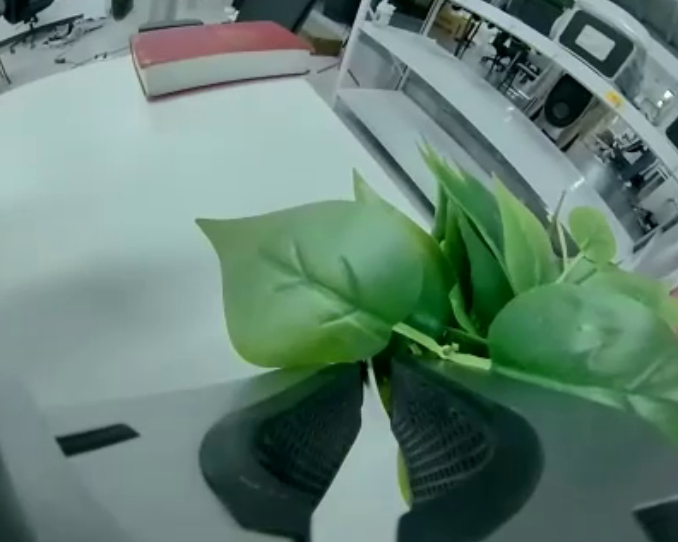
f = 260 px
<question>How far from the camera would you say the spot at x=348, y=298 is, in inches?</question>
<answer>The spot at x=348, y=298 sits about 4.1 in away.</answer>
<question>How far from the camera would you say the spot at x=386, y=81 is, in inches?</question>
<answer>The spot at x=386, y=81 sits about 69.6 in away.</answer>
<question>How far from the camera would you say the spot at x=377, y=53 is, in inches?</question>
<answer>The spot at x=377, y=53 sits about 66.2 in away.</answer>
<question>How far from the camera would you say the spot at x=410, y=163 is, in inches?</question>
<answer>The spot at x=410, y=163 sits about 55.3 in away.</answer>
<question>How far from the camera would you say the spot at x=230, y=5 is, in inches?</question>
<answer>The spot at x=230, y=5 sits about 86.2 in away.</answer>
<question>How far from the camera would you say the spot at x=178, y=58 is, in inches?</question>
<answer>The spot at x=178, y=58 sits about 9.7 in away.</answer>
